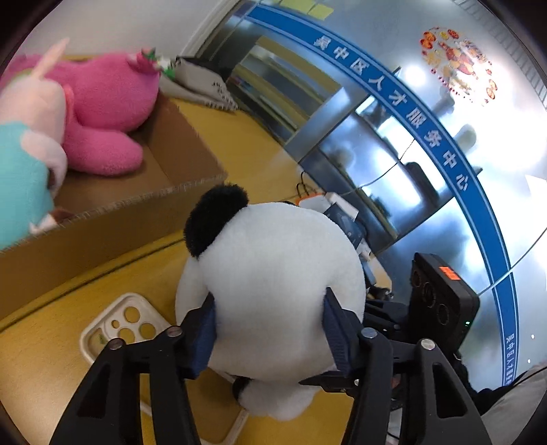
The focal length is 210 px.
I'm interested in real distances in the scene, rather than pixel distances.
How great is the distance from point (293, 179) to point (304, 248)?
1.516ft

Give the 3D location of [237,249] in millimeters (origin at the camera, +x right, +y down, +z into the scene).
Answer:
(-17, 7, 108)

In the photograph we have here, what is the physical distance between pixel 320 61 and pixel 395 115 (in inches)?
12.24

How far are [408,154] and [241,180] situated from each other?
521 mm

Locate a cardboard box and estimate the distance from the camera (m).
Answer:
[171,164], 0.244 m

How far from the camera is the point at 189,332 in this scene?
7.7 centimetres

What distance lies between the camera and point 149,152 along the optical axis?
254mm

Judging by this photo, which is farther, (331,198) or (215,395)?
(331,198)

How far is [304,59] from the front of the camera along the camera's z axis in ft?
1.771

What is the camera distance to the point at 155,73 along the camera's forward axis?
0.572 feet

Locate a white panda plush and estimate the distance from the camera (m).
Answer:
[273,270], 0.107 m

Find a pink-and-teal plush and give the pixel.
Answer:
[27, 150]

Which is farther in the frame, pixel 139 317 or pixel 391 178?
pixel 391 178

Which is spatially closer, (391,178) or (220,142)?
(220,142)

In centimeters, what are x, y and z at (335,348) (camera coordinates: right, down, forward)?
(3.0, 5.1, 8.2)

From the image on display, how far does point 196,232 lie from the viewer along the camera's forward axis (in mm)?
109

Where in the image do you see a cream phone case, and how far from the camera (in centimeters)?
(126, 325), 13.1 centimeters

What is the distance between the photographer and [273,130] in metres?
0.697

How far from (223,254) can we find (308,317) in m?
0.056

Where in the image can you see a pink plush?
(106,99)

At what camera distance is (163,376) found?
5.1 centimetres

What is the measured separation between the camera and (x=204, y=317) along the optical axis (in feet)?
0.291
